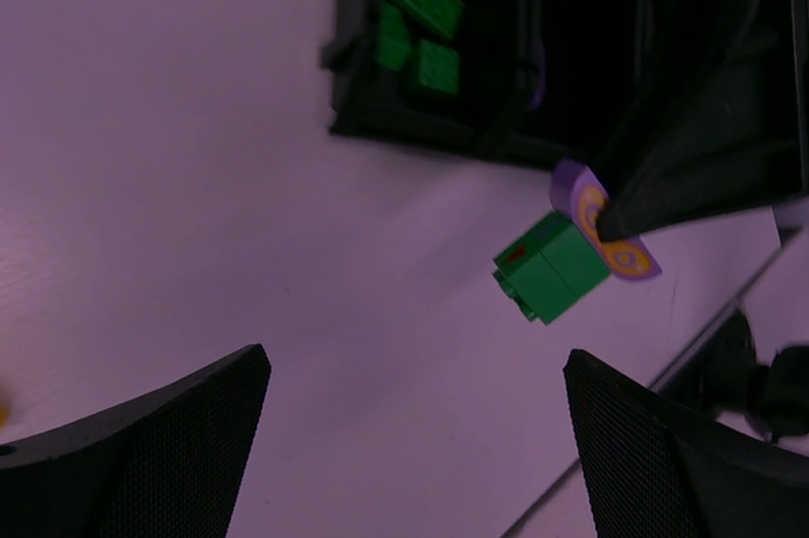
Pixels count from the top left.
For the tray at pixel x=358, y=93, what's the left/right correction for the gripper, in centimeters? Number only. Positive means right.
-4.4
